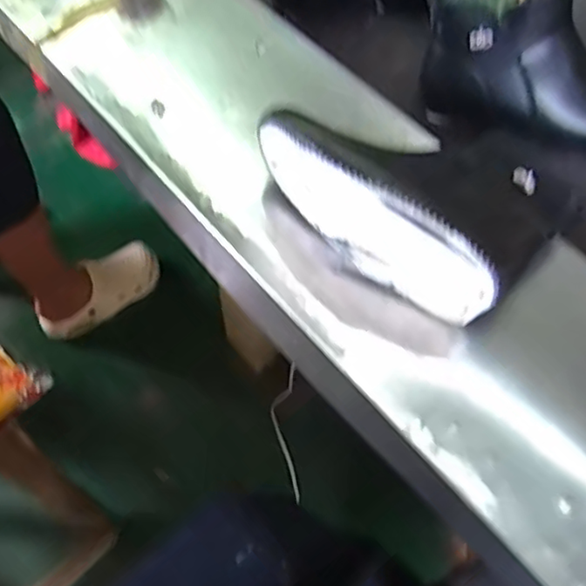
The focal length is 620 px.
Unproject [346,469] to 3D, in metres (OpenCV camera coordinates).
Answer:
(0.106, 0.353, 1.219)

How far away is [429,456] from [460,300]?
12.3cm

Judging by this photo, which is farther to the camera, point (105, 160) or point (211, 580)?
point (105, 160)

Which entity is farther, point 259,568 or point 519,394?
point 259,568

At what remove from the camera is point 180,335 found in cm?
127.4

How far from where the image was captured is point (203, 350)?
4.163ft

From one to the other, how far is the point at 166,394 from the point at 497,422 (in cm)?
89.4

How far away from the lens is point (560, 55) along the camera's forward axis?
1.930 feet

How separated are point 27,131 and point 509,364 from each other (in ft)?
4.981

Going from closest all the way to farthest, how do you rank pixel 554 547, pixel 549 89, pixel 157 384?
pixel 554 547 < pixel 549 89 < pixel 157 384

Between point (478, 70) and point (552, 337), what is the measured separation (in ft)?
0.889

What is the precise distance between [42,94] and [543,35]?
132.8 cm

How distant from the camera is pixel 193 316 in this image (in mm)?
1283

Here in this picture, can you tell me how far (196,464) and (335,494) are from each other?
0.917 ft

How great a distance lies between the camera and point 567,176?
23.86 inches

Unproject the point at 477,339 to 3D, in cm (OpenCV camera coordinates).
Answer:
(14.3, 3.7, 48.9)

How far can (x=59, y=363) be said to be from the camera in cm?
122.3

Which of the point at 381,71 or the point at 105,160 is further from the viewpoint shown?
the point at 105,160

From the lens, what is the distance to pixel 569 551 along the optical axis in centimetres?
40.1

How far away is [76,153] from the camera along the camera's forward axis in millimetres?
1562

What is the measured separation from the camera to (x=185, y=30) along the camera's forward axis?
2.256 ft

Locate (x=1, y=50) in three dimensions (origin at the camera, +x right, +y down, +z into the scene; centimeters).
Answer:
(-76.7, -63.6, 163.0)

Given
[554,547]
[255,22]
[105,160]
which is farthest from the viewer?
[105,160]
